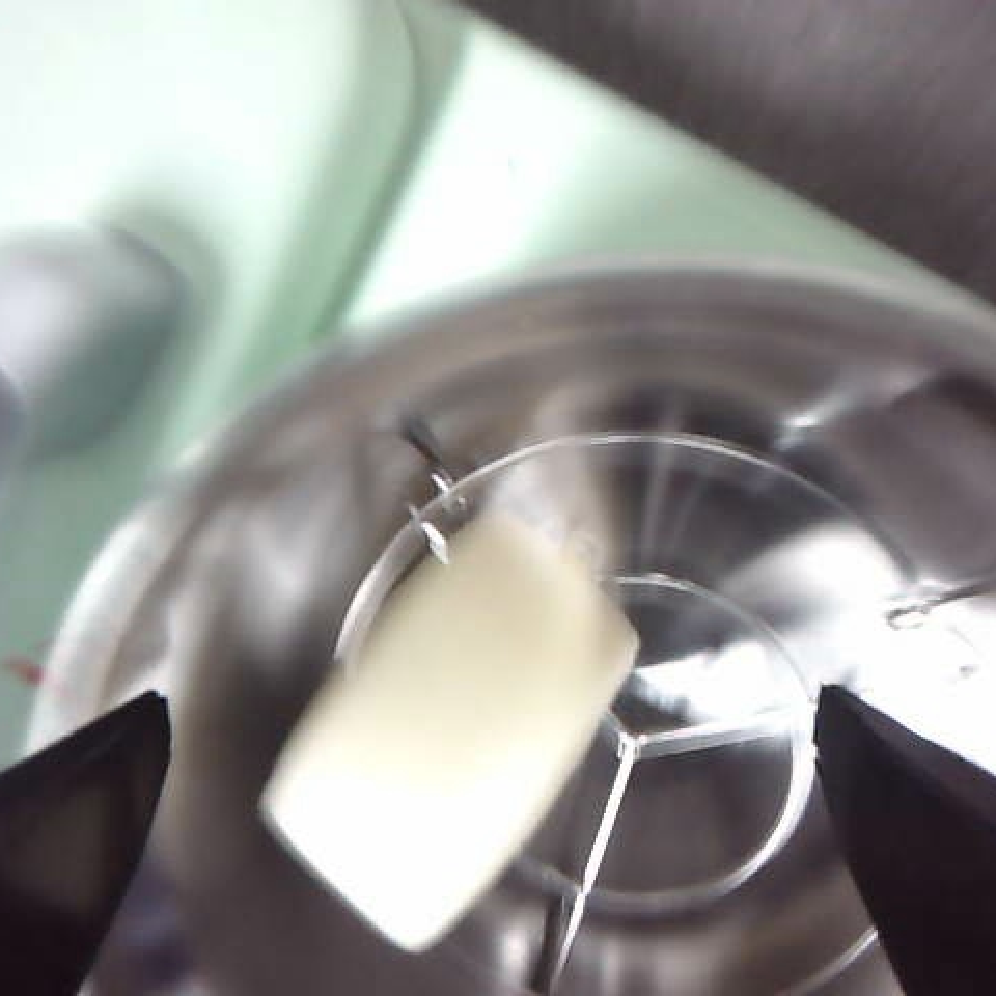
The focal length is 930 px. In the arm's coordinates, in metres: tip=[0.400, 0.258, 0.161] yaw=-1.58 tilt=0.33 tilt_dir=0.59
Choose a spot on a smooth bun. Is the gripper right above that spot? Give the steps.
Smooth bun: at (457, 729)
Where the gripper would land: (511, 695)
Gap right in the picture ~ -0.007 m
Gap up in the picture ~ -0.005 m
Picture right, in the arm's axes = (cos(yaw), sin(yaw)) = (cos(-1.58), sin(-1.58)) = (-0.009, -1.000)
Picture up, in the arm's axes = (-sin(yaw), cos(yaw)) = (1.000, -0.009)
Move = gap right * picture right + gap up * picture up = -0.007 * (-0.009, -1.000) + (-0.005) * (1.000, -0.009) = (-0.005, 0.007) m
Goal = tip + move = (0.400, 0.258) + (-0.005, 0.007) = (0.395, 0.265) m
Distance to move = sqrt((-0.005)**2 + 0.007**2) = 0.009 m
Lined up (within 0.02 m)? 0.009 < 0.02, so yes
